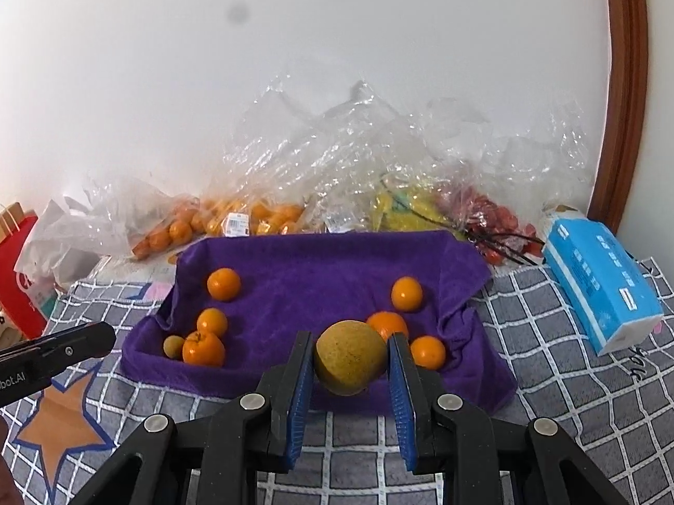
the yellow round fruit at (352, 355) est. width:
27 mm
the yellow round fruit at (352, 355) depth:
106 mm
